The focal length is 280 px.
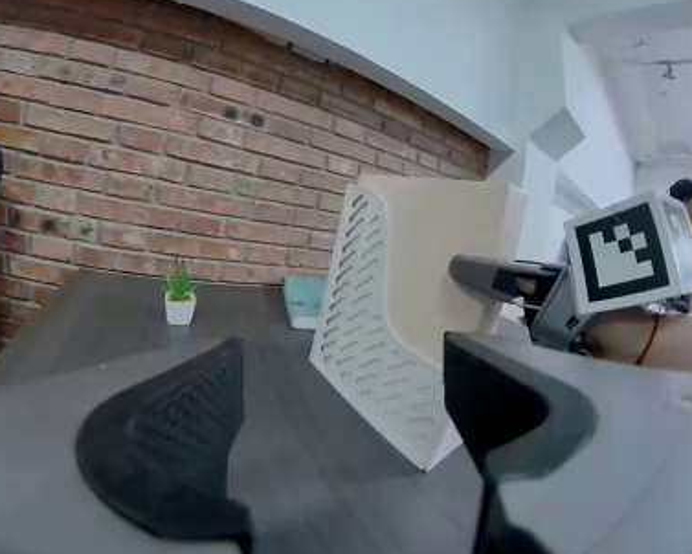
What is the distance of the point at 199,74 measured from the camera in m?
0.503

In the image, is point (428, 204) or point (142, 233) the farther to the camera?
point (142, 233)

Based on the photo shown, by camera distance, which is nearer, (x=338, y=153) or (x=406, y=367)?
(x=406, y=367)

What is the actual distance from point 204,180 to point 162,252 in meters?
0.204

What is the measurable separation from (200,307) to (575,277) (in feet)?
2.006

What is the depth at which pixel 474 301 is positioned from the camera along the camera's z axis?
0.831ft

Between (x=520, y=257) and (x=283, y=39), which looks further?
(x=520, y=257)

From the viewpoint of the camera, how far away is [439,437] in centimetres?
28.3

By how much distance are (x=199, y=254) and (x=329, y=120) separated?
51.7cm

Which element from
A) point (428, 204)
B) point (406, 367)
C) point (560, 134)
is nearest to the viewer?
point (428, 204)

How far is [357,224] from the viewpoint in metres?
0.389

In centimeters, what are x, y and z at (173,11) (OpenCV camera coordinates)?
(-43.3, -60.0, 40.4)

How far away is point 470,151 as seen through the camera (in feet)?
3.513

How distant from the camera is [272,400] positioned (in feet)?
1.219

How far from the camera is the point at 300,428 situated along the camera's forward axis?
1.103 ft

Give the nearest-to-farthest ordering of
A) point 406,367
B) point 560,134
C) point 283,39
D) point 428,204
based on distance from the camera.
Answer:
point 428,204 < point 406,367 < point 283,39 < point 560,134

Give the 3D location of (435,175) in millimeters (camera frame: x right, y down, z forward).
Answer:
(355, -389, 997)

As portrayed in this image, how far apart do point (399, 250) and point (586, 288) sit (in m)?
0.209

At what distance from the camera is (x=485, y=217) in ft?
0.783

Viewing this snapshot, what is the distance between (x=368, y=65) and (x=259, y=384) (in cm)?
77.0

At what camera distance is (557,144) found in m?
1.034

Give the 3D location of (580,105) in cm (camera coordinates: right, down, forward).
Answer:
(113.9, -75.2, 89.8)

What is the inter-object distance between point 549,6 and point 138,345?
1.958 metres
